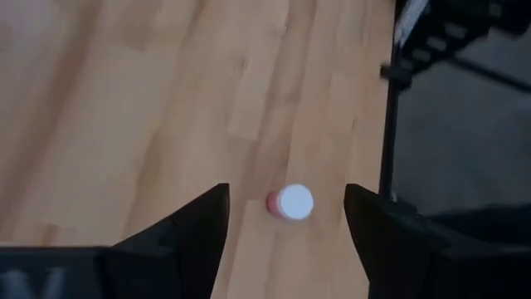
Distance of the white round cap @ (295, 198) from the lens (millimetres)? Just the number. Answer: 300
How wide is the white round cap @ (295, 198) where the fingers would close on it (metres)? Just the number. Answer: 0.040
